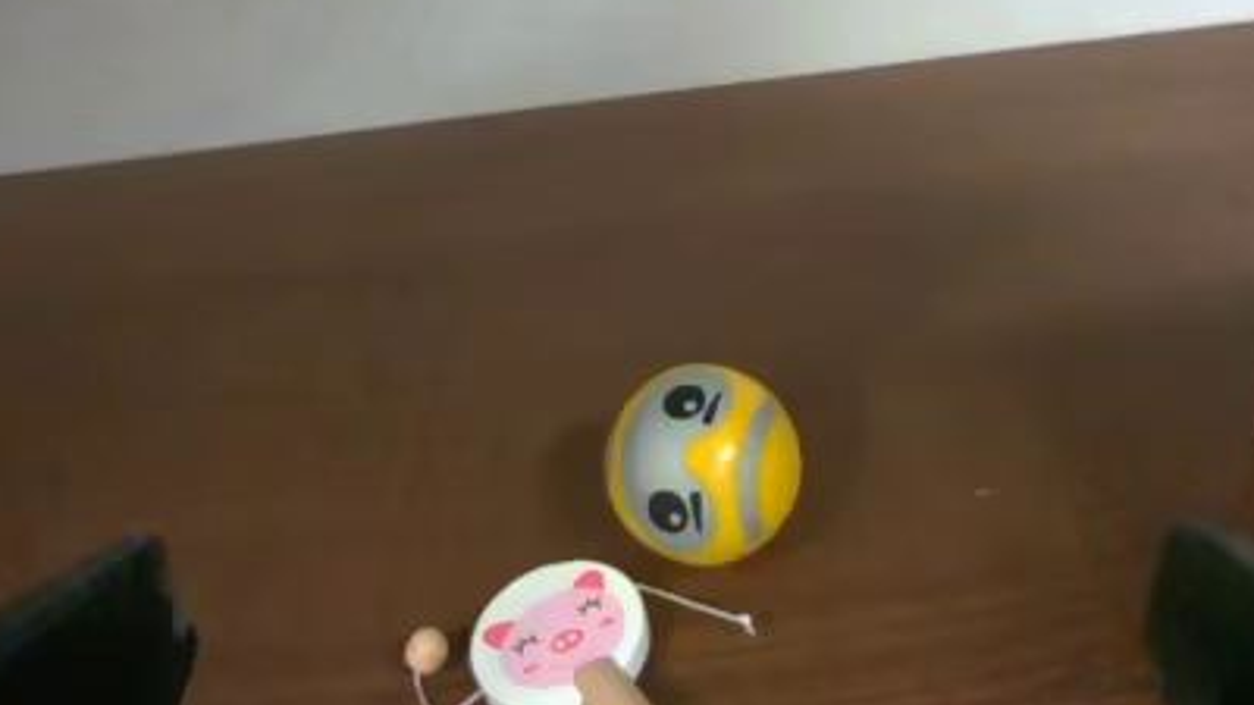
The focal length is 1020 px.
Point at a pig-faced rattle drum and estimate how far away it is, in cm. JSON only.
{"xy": [559, 640], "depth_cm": 28.1}
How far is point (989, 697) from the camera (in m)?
0.262
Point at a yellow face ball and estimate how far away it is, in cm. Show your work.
Pixel: (706, 440)
Edges: (634, 534), (772, 396)
Size in the image = sqrt((772 - 634)**2 + (534 - 396)**2) = 195 px
Actual size ~ 5.5 cm
Distance from the camera = focal length * actual size / size in the image = 1020 * 5.5 / 195 = 28.8 cm
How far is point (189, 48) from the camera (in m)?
0.623
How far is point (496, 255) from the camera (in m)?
0.493
